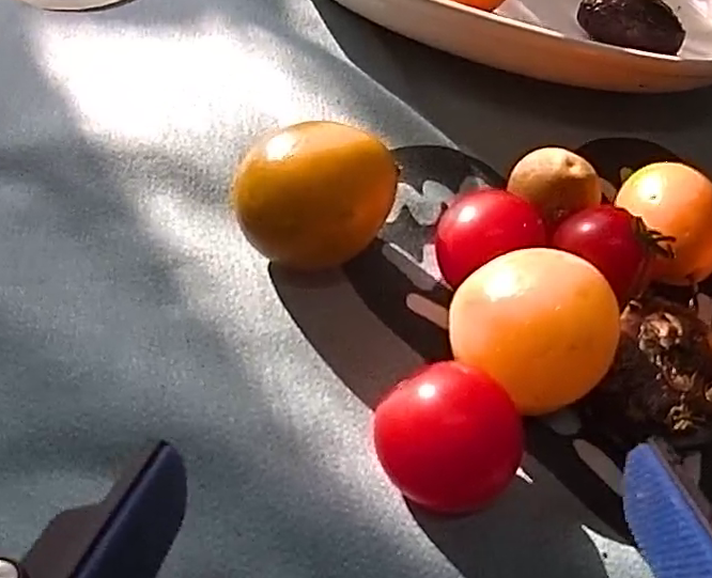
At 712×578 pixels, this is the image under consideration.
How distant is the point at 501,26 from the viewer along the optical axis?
0.654 feet

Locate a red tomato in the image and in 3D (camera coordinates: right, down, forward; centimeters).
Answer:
[449,436], at (1.8, 2.9, 12.5)

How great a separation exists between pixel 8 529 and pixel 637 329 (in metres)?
0.155

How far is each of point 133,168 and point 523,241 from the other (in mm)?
115

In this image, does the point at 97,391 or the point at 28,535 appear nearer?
the point at 28,535

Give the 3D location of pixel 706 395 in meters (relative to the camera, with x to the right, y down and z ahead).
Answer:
(0.086, 0.027, 0.144)

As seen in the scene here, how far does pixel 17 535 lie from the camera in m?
0.120

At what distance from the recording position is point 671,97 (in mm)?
260

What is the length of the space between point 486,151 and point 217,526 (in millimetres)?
147

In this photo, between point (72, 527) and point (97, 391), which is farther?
point (97, 391)

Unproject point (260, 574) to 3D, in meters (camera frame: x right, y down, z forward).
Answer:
(-0.020, 0.058, 0.124)

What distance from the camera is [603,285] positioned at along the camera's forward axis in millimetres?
144

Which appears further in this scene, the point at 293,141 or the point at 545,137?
the point at 545,137

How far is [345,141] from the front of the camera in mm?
160

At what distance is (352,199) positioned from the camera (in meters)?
0.158

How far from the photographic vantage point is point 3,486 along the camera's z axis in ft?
0.412

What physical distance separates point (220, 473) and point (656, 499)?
8.8 cm

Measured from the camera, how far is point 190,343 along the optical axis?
15.7 centimetres
